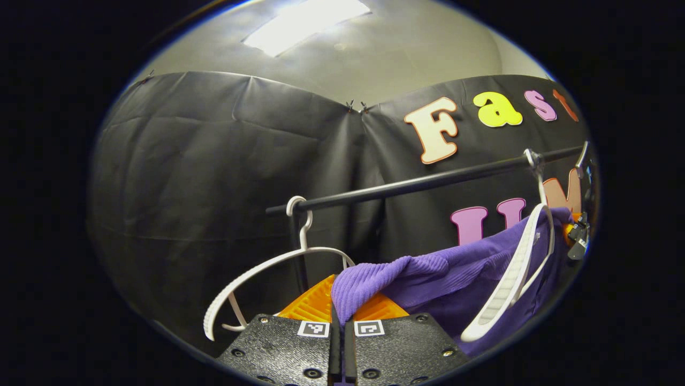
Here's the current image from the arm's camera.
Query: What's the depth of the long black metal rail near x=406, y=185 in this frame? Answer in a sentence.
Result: The long black metal rail near x=406, y=185 sits about 18.6 cm away.
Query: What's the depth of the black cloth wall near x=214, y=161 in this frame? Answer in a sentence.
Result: That's 35.4 cm.
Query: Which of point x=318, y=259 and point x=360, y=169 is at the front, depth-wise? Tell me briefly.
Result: Point x=318, y=259, by the look of it.
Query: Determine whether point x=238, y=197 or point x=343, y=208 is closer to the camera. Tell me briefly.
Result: Closer: point x=238, y=197
